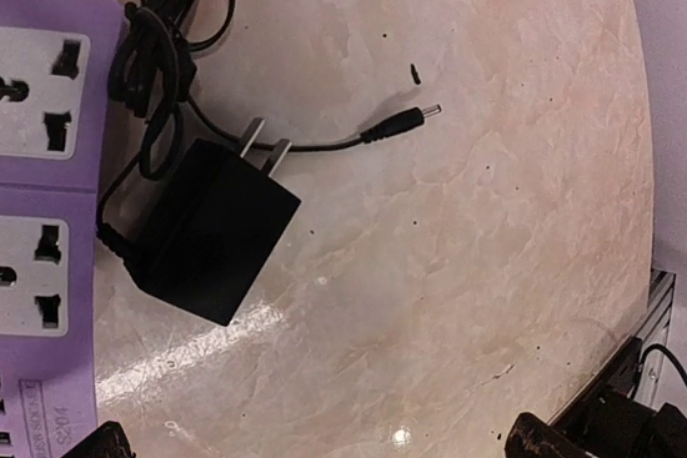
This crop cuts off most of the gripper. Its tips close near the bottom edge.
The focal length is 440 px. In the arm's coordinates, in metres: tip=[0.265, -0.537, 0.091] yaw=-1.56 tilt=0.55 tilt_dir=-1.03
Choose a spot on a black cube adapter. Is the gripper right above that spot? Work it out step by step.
Black cube adapter: at (209, 235)
Spot straight below the gripper: (218, 329)
Gap right in the image ≈ -0.008 m
Gap up in the image ≈ 0.042 m
Image right, in the arm's axes = (cos(yaw), sin(yaw)) = (cos(-1.56), sin(-1.56)) = (0.011, -1.000)
Image up, in the arm's axes = (-sin(yaw), cos(yaw)) = (1.000, 0.011)
Move = gap right * image right + gap up * image up = -0.008 * (0.011, -1.000) + 0.042 * (1.000, 0.011) = (0.042, 0.008) m
Goal = tip + move = (0.265, -0.537) + (0.042, 0.008) = (0.307, -0.529) m
Length of the move = sqrt(0.042^2 + 0.008^2) = 0.043 m
Lined up (within 0.02 m)? 0.043 >= 0.02, so no
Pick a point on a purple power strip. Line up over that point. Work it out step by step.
Purple power strip: at (34, 377)
Spot straight below the gripper: (218, 329)
Gap right in the image ≈ -0.067 m
Gap up in the image ≈ 0.007 m, ignoring height (the point only appears below the landing spot because of the viewpoint)
Image right, in the arm's axes = (cos(yaw), sin(yaw)) = (cos(-1.56), sin(-1.56)) = (0.011, -1.000)
Image up, in the arm's axes = (-sin(yaw), cos(yaw)) = (1.000, 0.011)
Move = gap right * image right + gap up * image up = -0.067 * (0.011, -1.000) + 0.007 * (1.000, 0.011) = (0.006, 0.067) m
Goal = tip + move = (0.265, -0.537) + (0.006, 0.067) = (0.271, -0.470) m
Length of the move = sqrt(0.006^2 + 0.067^2) = 0.067 m
Lined up to begin with (within 0.02 m)? 0.067 >= 0.02, so no
